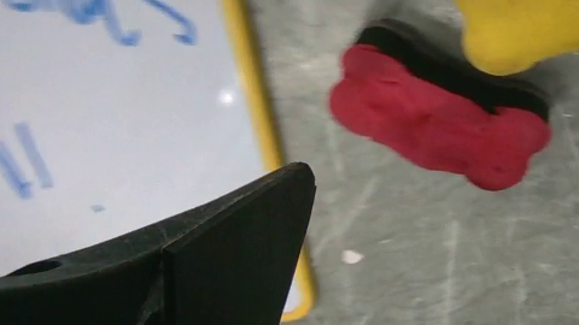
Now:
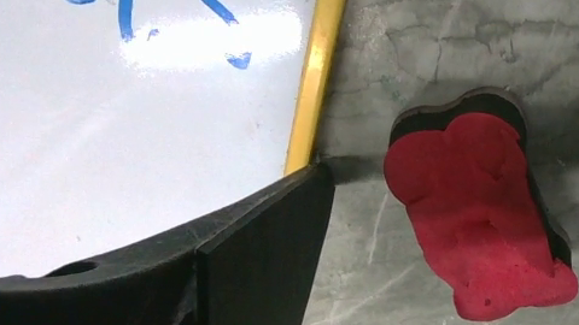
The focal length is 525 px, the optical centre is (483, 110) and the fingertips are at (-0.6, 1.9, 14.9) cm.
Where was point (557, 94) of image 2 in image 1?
[415, 12]
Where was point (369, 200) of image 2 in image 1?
[320, 128]
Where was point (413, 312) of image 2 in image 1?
[393, 217]
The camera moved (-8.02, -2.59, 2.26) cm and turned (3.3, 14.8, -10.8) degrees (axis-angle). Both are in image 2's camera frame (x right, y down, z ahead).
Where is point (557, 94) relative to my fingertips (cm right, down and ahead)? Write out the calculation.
Match in image 1: (415, 12)
Lens distortion: small
Corrected for the turn = (415, 12) rotated by (-3.3, -14.8, 10.8) degrees = (290, 13)
Disparity in x = 290 - 557 = -267 px
Pixels from centre = 290 - 483 = -193 px
Depth = (focal length · move right - pixels from centre · move ahead) / disparity = (525 · (-8.02) - (-193) · 2.26) / (-267) = (-4210.5 - (-436.18)) / (-267) = -3774.32 / (-267) = 14.1 cm
Right of the camera = (x - centre x) · depth / focal length = (557 - 483) · 14.1 / 525 = 2.0 cm
Down from the camera = (y - centre y) · depth / focal length = (94 - 110) · 14.1 / 525 = -0.4 cm
Offset = (right, down, depth) - fingertips = (2.0, -0.4, 14.1) - (-0.6, 1.9, 14.9) = (2.6, -2.3, -0.8) cm
Is that point where the fingertips would close? no
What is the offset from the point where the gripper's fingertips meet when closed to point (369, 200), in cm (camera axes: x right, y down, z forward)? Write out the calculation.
Match in image 1: (320, 128)
Lens distortion: small
Corrected for the turn = (320, 128) rotated by (-3.3, -14.8, 10.8) degrees = (151, 114)
Disparity in x = 151 - 369 = -218 px
Pixels from centre = 151 - 483 = -332 px
Depth = (focal length · move right - pixels from centre · move ahead) / disparity = (525 · (-8.02) - (-332) · 2.26) / (-218) = (-4210.5 - (-750.32)) / (-218) = -3460.18 / (-218) = 15.9 cm
Right of the camera = (x - centre x) · depth / focal length = (369 - 483) · 15.9 / 525 = -3.5 cm
Down from the camera = (y - centre y) · depth / focal length = (200 - 110) · 15.9 / 525 = 2.7 cm
Offset = (right, down, depth) - fingertips = (-3.5, 2.7, 15.9) - (-0.6, 1.9, 14.9) = (-2.9, 0.8, 1.0) cm
Is that point where the fingertips would close? maybe
